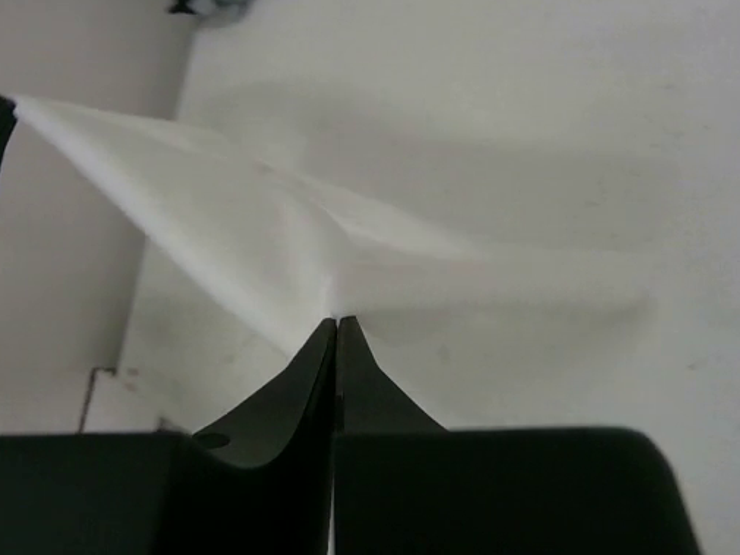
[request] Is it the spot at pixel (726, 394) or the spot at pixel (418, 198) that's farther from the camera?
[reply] The spot at pixel (418, 198)
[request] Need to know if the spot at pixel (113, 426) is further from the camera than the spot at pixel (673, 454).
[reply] Yes
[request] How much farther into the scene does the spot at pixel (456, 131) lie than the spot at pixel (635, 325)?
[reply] 10.9 centimetres
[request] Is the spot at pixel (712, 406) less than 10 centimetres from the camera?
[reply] No
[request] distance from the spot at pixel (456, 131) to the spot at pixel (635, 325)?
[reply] 19.2 centimetres
